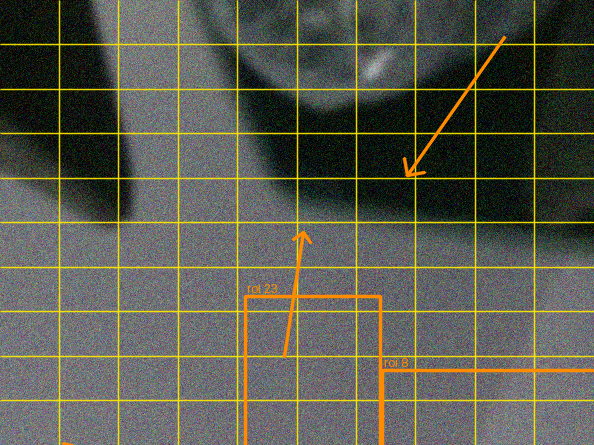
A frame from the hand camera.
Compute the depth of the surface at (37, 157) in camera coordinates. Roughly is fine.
About 10 cm
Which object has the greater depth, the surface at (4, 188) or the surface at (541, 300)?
The surface at (541, 300)
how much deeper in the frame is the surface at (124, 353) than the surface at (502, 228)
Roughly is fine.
About 8 cm
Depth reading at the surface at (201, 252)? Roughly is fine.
About 53 cm
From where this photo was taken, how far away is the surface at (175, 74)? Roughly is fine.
About 59 cm
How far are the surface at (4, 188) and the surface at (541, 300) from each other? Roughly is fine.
About 45 cm
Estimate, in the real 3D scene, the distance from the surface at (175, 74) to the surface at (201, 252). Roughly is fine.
About 16 cm
